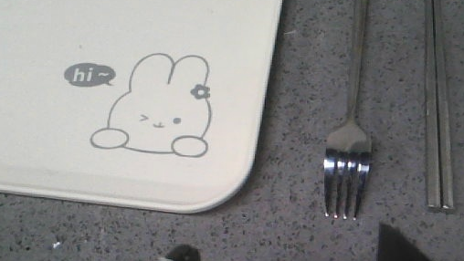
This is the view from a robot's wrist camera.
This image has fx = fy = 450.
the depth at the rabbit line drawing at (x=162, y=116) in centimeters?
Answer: 26.6 centimeters
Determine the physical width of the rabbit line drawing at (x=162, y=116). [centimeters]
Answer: 5.7 centimeters
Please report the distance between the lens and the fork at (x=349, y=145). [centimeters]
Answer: 24.6 centimeters
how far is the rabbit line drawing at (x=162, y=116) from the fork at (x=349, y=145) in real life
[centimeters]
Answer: 11.1 centimeters
